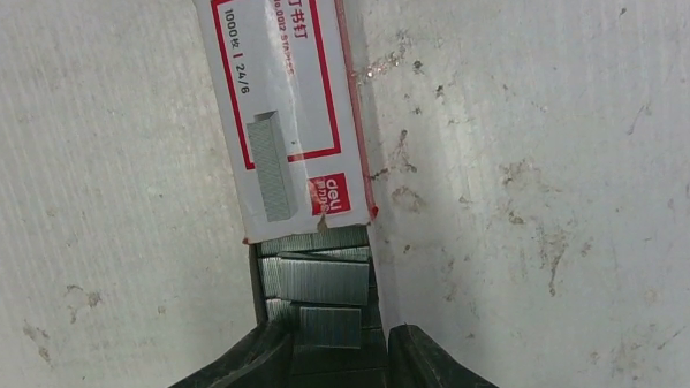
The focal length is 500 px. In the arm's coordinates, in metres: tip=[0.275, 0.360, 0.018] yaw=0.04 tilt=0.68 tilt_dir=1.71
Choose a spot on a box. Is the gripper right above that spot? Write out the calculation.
Box: at (274, 38)
Spot straight below the gripper: (337, 329)
Error right in the picture: about -0.015 m
Error up in the picture: about 0.080 m
Picture right, in the arm's axes = (cos(yaw), sin(yaw)) = (cos(0.04), sin(0.04)) = (0.999, 0.040)
Picture up, in the arm's axes = (-sin(yaw), cos(yaw)) = (-0.040, 0.999)
Move = error right * picture right + error up * picture up = -0.015 * (0.999, 0.040) + 0.080 * (-0.040, 0.999) = (-0.018, 0.079) m
Target = tip + move = (0.275, 0.360) + (-0.018, 0.079) = (0.257, 0.439) m
Length of the move = sqrt((-0.018)^2 + 0.079^2) = 0.081 m
Lined up (within 0.02 m)? 0.081 >= 0.02, so no
